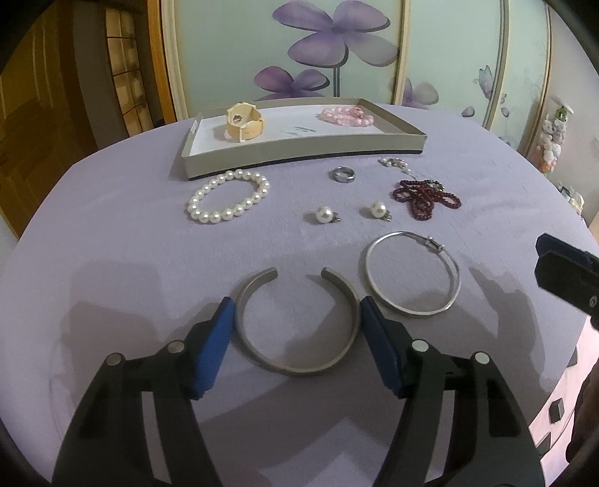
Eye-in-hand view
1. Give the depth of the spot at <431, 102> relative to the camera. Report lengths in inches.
The camera is 31.8 inches from the spot at <431, 102>.
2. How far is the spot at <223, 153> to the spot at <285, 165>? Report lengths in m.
About 0.065 metres.
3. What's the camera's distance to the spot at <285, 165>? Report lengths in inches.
It's 9.0 inches away.
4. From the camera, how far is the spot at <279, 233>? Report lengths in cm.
Close to 16.3 centimetres.
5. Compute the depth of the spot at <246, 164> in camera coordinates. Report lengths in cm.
The camera is 22.0 centimetres from the spot at <246, 164>.
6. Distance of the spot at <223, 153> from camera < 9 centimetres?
Nope
